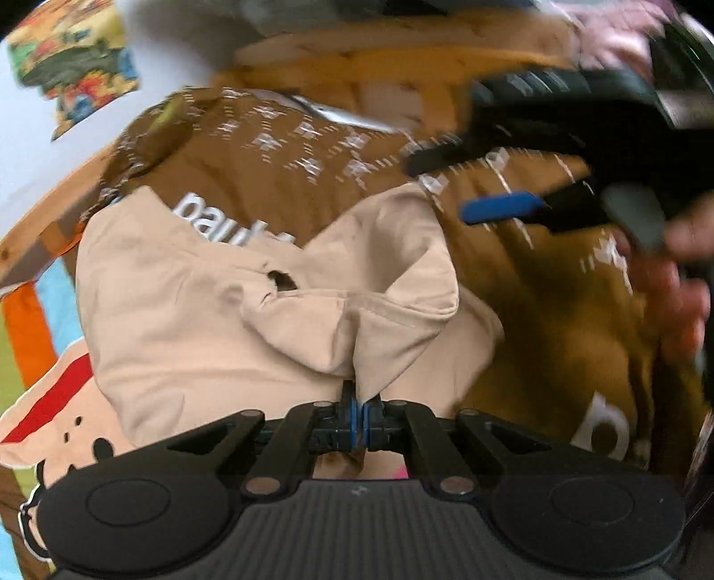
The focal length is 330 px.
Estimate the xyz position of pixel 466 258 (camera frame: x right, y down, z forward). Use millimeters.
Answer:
(100, -49, 300)

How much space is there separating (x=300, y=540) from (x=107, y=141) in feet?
2.657

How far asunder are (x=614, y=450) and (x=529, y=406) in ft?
0.263

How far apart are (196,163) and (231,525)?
22.56 inches

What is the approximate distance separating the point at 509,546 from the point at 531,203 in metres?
0.197

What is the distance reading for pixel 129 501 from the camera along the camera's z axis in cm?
4.5

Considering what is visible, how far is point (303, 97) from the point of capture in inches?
20.95

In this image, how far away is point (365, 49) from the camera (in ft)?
1.343

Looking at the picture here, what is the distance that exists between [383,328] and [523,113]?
0.346ft

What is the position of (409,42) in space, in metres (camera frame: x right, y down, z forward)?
(0.072, -0.395, 0.366)

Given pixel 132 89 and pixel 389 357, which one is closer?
pixel 389 357

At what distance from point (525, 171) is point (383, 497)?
1.067 ft

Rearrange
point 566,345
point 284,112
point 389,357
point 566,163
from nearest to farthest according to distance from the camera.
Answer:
point 389,357 → point 566,345 → point 566,163 → point 284,112

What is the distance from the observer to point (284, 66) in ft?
1.719

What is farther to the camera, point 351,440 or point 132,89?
point 132,89

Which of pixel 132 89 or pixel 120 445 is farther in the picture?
pixel 132 89

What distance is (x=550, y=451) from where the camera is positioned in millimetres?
66

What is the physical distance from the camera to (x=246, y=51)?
0.558 m

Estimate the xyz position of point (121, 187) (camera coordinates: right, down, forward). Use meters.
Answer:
(-0.465, -0.239, 0.486)

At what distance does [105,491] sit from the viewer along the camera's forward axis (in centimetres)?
4.5

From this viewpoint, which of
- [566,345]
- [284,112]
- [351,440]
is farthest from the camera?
[284,112]

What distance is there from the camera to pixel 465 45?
330 mm

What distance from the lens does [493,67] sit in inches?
12.53
